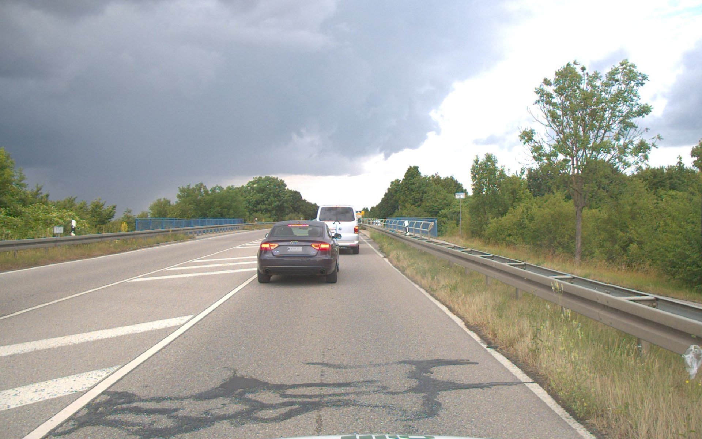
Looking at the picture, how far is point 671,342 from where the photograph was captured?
4.75 m

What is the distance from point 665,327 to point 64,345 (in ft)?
20.9

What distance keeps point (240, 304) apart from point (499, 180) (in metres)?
25.1

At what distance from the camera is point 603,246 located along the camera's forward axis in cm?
1899

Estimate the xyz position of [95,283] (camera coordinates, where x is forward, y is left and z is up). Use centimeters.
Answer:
(1347, 596, -147)

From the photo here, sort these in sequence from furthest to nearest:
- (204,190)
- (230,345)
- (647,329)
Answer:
(204,190)
(230,345)
(647,329)

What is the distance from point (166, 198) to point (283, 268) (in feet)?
182

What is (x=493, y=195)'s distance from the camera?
32596mm

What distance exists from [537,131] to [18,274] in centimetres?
1666

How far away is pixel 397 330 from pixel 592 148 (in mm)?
12524

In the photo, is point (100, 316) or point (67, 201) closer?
point (100, 316)

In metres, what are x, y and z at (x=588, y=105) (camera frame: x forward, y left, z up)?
(17.99, -7.05, 3.20)

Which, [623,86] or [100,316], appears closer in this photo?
[100,316]

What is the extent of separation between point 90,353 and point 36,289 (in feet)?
23.2

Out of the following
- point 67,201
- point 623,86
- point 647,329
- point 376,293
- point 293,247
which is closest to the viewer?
point 647,329

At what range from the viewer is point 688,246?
38.3 feet

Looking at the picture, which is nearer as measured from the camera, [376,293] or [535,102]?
[376,293]

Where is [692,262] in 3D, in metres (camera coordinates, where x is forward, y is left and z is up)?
(11.86, -6.74, -0.89)

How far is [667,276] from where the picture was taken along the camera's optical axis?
13.3m

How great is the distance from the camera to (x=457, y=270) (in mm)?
13827

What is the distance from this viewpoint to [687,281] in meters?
12.9

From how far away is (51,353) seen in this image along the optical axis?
21.9 feet

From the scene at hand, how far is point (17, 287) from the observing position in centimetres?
1266
